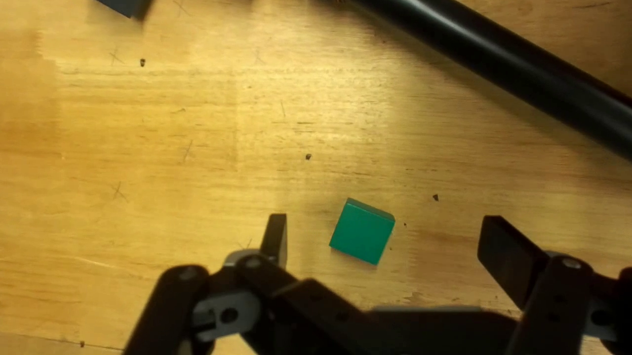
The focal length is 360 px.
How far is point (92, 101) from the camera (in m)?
0.27
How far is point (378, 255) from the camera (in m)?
0.23
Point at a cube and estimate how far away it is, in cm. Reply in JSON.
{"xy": [365, 225], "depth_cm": 22.4}
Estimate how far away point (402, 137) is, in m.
0.24
